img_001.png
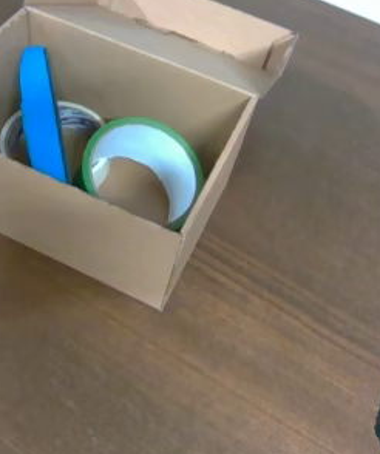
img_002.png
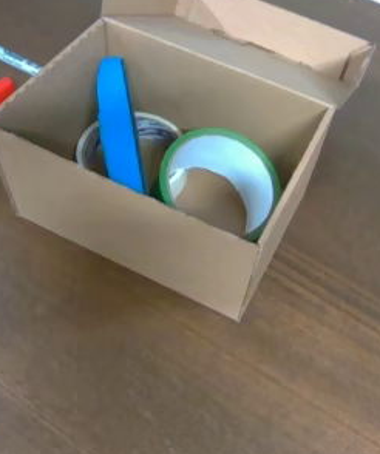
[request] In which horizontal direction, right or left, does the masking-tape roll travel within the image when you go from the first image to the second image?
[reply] Right
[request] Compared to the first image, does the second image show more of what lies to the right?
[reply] No
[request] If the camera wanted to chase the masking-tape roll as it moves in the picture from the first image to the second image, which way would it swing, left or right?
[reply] Right
